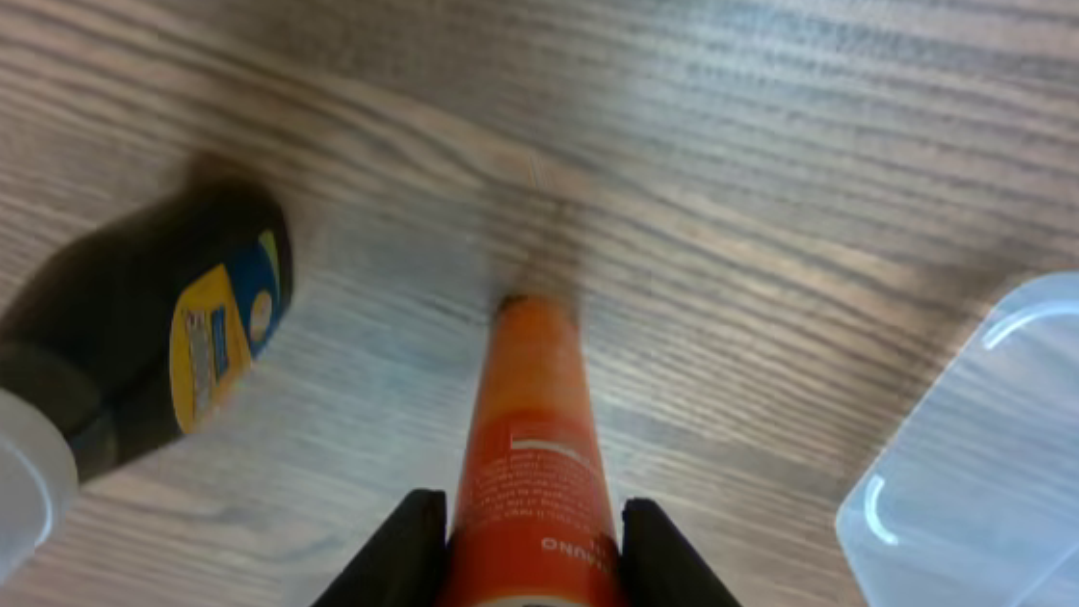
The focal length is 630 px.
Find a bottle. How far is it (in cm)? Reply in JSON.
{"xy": [110, 359], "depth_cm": 11.5}
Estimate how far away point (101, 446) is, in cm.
11.2
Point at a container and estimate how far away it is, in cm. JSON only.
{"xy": [993, 515], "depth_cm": 21.6}
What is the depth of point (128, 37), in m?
0.16
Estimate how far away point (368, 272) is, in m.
0.19
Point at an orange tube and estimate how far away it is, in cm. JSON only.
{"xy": [530, 594], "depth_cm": 7.2}
